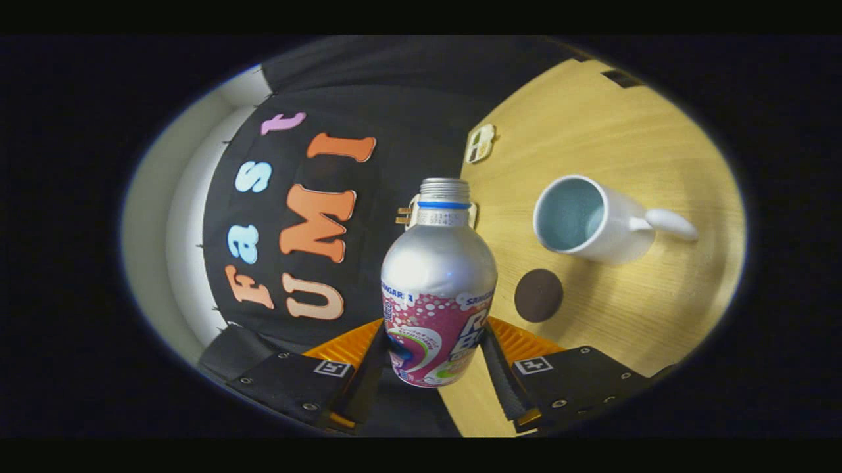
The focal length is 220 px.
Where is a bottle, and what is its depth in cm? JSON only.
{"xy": [438, 290], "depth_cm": 9.4}
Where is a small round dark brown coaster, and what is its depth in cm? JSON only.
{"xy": [539, 295], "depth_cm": 26.9}
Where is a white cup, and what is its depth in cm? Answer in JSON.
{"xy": [591, 221], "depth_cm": 16.5}
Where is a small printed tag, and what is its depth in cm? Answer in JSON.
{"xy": [480, 142], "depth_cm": 47.6}
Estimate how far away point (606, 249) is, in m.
0.13
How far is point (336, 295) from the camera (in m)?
0.87
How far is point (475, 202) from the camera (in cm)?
52.2
